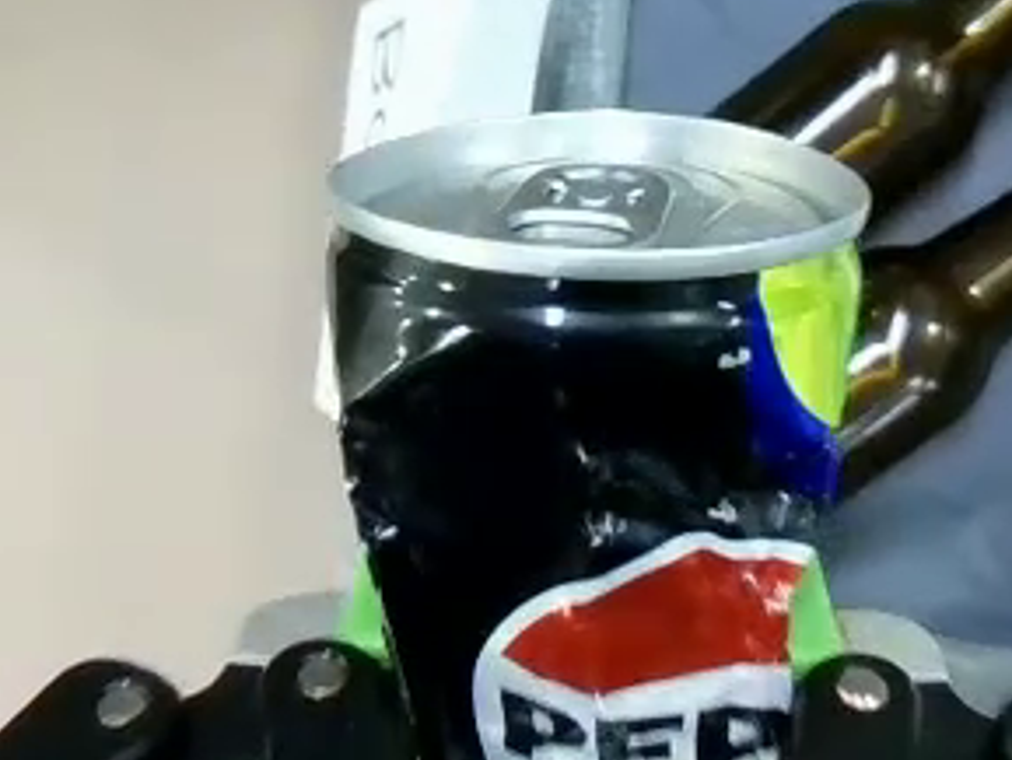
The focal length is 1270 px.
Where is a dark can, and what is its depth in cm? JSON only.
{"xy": [590, 306], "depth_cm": 10.1}
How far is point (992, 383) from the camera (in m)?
0.35
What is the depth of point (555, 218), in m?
0.12
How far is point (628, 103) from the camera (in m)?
0.39
